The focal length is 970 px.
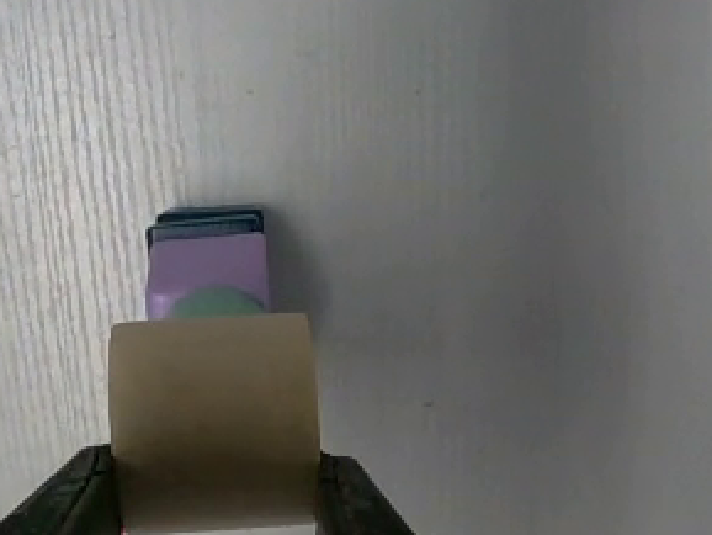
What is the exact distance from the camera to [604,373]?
12.31 inches

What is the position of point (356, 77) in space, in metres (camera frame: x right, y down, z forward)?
(-0.001, -0.056, 0.296)

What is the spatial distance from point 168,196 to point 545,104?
11.6 cm

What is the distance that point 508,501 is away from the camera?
31.5 centimetres

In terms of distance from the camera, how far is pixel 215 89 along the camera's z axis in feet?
0.96

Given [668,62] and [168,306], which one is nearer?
[168,306]

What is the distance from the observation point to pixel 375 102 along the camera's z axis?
0.30 meters

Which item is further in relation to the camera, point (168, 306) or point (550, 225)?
point (550, 225)

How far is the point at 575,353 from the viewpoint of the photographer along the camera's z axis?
1.021ft

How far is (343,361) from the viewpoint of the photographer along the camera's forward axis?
306 millimetres

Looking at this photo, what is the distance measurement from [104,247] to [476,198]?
4.52 inches

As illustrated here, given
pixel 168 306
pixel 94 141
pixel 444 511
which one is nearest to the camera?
pixel 168 306

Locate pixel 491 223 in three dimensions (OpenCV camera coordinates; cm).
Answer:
(4.1, -1.3, 30.4)

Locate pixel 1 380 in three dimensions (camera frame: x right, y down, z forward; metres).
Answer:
(-0.113, 0.036, 0.298)

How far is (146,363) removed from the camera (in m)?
0.14

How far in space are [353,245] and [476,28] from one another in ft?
0.24

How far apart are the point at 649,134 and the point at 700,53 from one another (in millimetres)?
27

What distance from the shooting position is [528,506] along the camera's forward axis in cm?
31.6

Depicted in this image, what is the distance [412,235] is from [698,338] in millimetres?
96

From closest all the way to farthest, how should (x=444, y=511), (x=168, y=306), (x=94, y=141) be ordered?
(x=168, y=306)
(x=94, y=141)
(x=444, y=511)

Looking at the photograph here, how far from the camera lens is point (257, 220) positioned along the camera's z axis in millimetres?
265

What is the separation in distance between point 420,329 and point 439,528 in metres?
0.07
